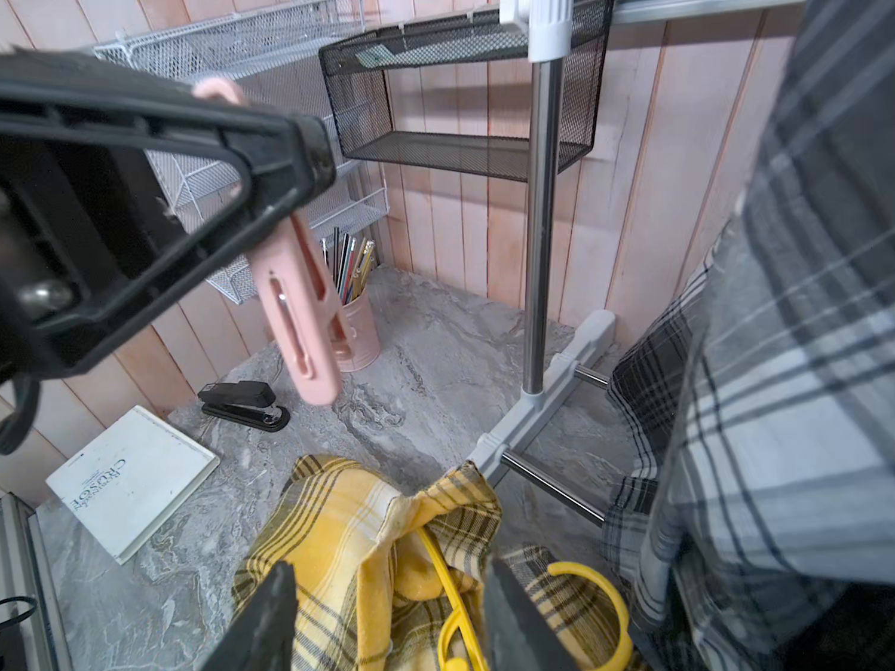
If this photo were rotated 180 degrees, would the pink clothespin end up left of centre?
no
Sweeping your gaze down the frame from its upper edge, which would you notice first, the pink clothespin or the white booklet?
the pink clothespin
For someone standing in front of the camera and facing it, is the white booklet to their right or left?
right
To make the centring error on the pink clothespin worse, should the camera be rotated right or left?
right
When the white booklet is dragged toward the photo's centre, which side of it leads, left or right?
right
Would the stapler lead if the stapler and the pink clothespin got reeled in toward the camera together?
no
